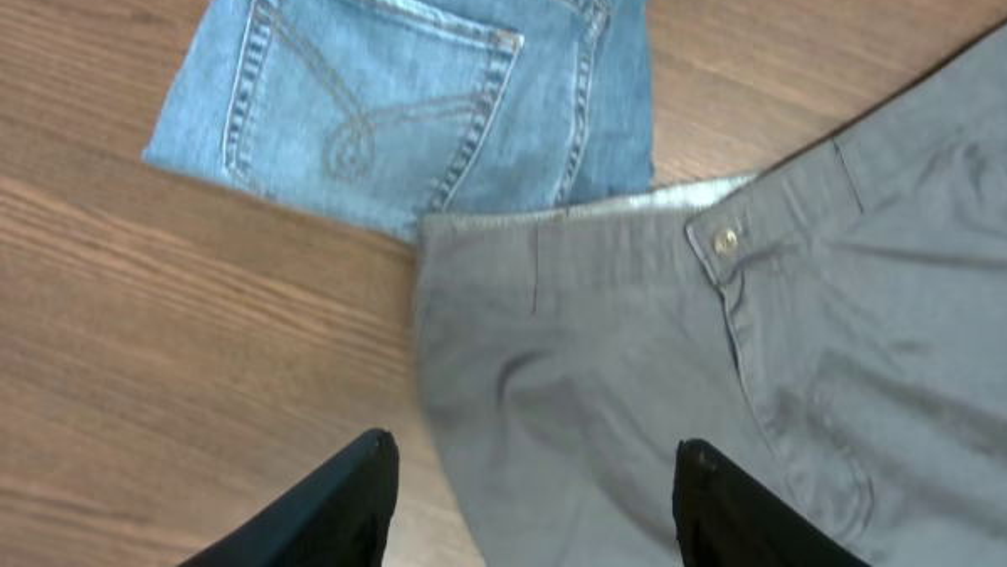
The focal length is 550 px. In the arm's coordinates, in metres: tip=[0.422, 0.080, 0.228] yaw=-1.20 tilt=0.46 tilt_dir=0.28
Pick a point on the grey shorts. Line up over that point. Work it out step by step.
Grey shorts: at (816, 320)
Where the gripper would land: (518, 323)
Gap right in the image: about 0.185 m
Gap up in the image: about 0.004 m
Image right, in the arm's axes = (cos(yaw), sin(yaw)) = (cos(-1.20), sin(-1.20)) = (0.362, -0.932)
Image up, in the arm's axes = (-sin(yaw), cos(yaw)) = (0.932, 0.362)
Move = gap right * image right + gap up * image up = 0.185 * (0.362, -0.932) + 0.004 * (0.932, 0.362) = (0.071, -0.171) m
New position = tip + move = (0.422, 0.080) + (0.071, -0.171) = (0.493, -0.091) m
Distance to move = sqrt(0.071^2 + (-0.171)^2) = 0.185 m
Lined up before moving (within 0.02 m)? 0.185 >= 0.02, so no
